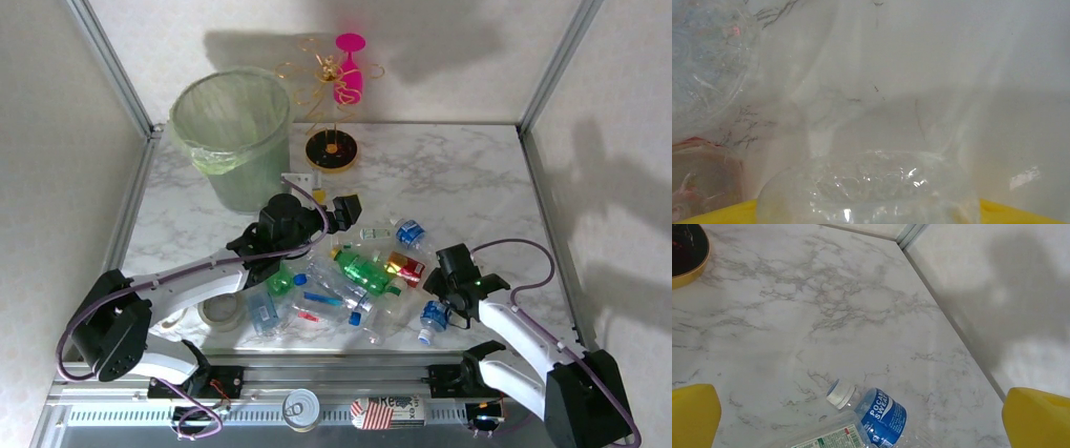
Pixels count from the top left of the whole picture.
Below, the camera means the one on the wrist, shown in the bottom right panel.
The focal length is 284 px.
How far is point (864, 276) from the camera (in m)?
0.584
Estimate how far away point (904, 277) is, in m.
0.683
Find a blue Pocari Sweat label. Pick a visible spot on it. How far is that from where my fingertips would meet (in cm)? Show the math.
Where the fingertips would meet: pixel (860, 401), depth ≈ 9.5 cm
Blue Pocari Sweat label: pixel (877, 418), depth ≈ 30.7 cm
Forward = object depth − fingertip depth = 30.7 − 9.5 = 21.2 cm
Right of the fingertips ≈ 2.0 cm
Down from the fingertips ≈ 8.5 cm
Total distance = √(forward² + right² + down²) = √(21.2² + 2.0² + 8.5²) = 22.9 cm
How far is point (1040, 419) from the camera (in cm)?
7.6
